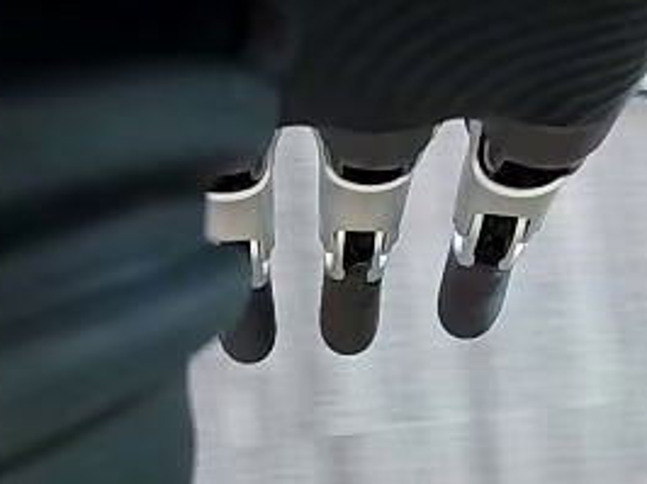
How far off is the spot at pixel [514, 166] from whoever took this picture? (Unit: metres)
0.127
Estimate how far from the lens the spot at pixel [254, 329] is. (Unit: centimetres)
16.9
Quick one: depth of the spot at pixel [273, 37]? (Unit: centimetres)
6.6
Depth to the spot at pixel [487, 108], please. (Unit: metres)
0.088
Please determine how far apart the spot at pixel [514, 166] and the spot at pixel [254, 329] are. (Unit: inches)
2.8
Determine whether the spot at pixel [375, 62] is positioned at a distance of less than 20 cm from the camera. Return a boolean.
True
